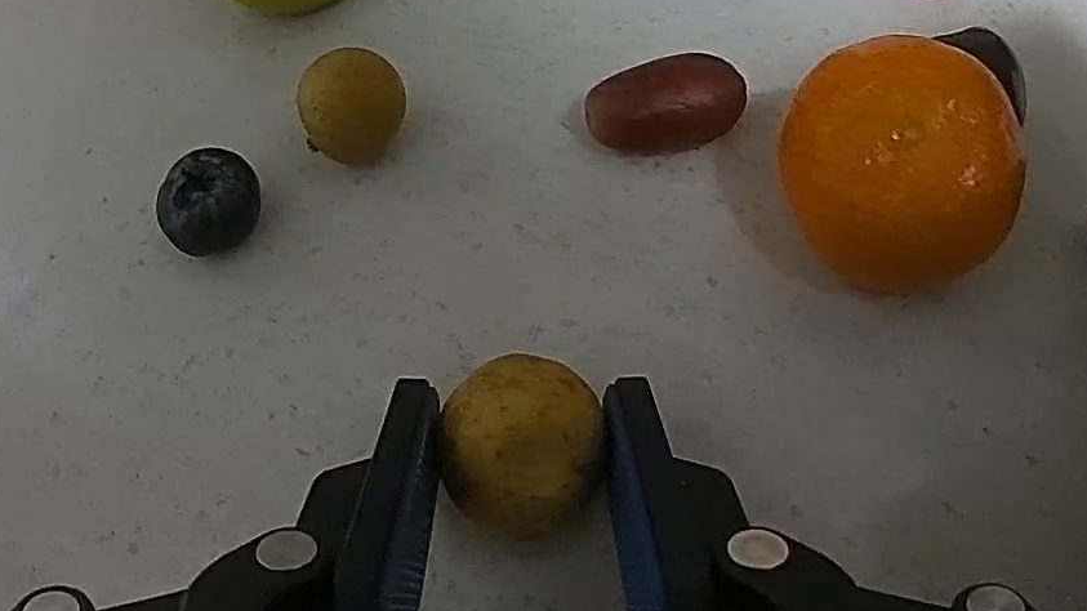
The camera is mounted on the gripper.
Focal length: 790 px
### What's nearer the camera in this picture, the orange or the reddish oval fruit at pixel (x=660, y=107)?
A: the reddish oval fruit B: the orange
B

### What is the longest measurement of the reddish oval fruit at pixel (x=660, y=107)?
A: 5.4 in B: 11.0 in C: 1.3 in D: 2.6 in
C

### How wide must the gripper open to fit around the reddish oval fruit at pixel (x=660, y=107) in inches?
0.7 in.

